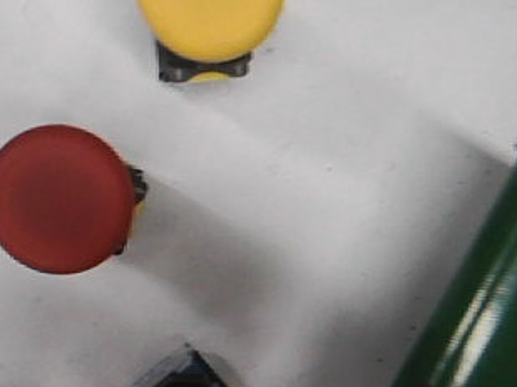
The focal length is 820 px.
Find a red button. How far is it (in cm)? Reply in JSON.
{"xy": [57, 183], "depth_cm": 20.9}
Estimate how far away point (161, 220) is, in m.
0.29
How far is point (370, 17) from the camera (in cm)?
28.4
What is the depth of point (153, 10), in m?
0.21
